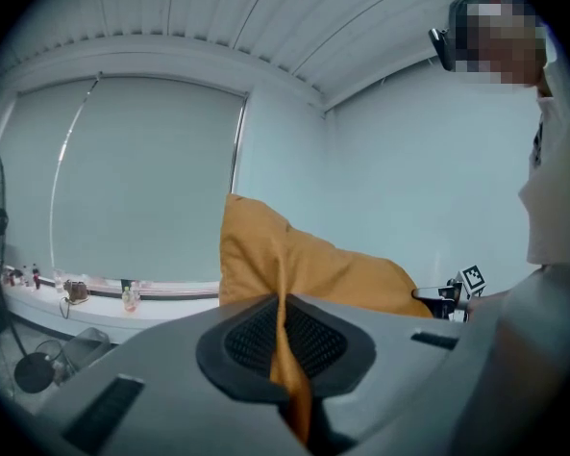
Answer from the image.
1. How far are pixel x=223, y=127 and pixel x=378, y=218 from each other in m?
1.71
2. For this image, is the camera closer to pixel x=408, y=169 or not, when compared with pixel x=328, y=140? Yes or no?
Yes
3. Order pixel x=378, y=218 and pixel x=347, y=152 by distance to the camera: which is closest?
pixel x=378, y=218
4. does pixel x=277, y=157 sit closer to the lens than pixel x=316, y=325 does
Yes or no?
No
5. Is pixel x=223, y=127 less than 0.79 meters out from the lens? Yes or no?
No
